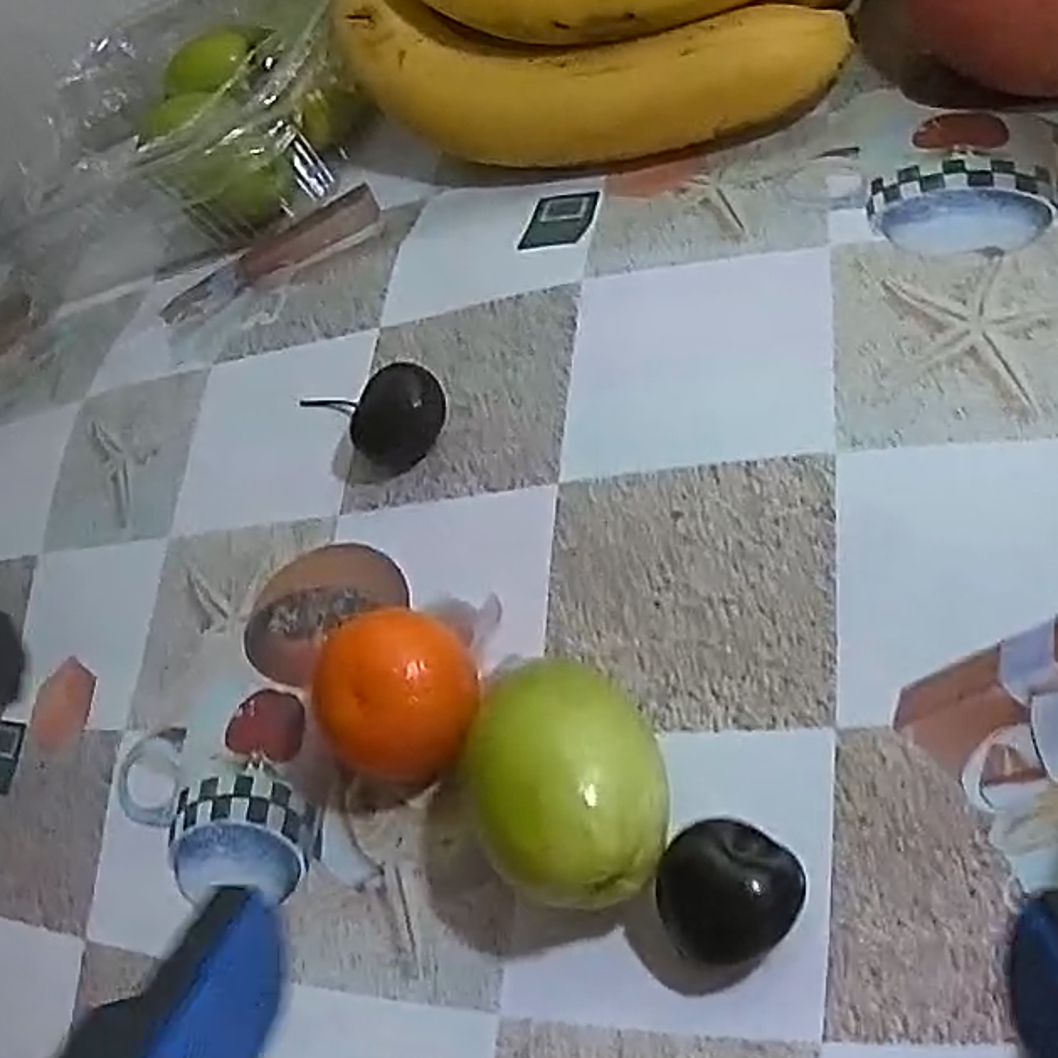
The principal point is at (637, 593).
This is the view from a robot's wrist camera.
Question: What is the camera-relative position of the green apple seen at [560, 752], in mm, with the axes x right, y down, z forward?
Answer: (-13, 23, 177)

